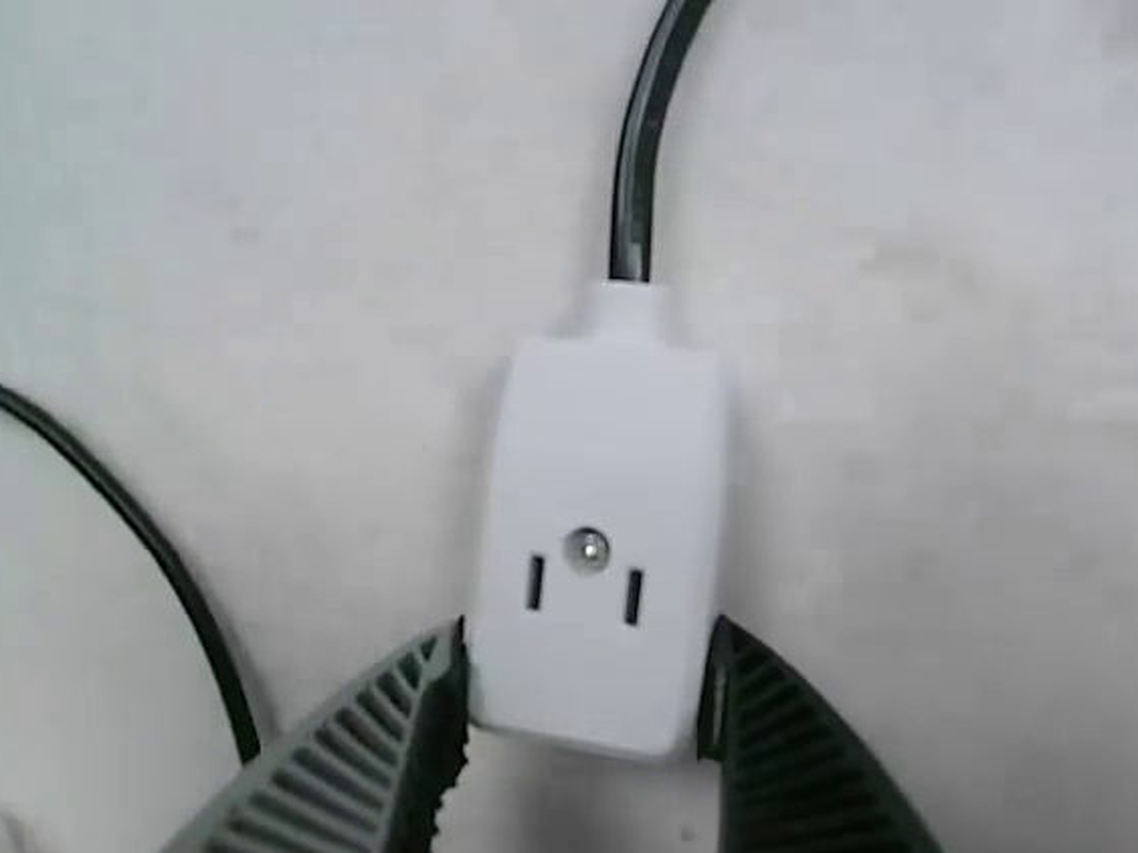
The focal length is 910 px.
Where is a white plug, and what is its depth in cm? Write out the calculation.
Location: (595, 615)
Opposite edges: (575, 745), (638, 284)
Size in pixels = sqrt((638 - 575)^2 + (745 - 284)^2) = 465 px
Actual size: about 5.4 cm
Distance = focal length * actual size / size in pixels = 910 * 5.4 / 465 = 10.6 cm
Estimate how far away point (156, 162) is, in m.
0.131
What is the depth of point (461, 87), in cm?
12.1
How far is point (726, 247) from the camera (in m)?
0.119
